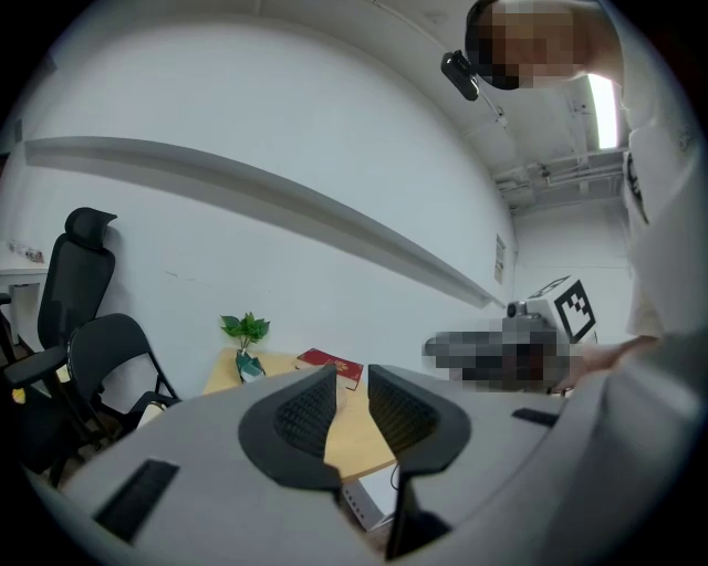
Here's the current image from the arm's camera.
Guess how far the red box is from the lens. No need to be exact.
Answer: 71 centimeters
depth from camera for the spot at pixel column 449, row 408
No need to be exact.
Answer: 5 centimeters
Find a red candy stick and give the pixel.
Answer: I can't spot any red candy stick.
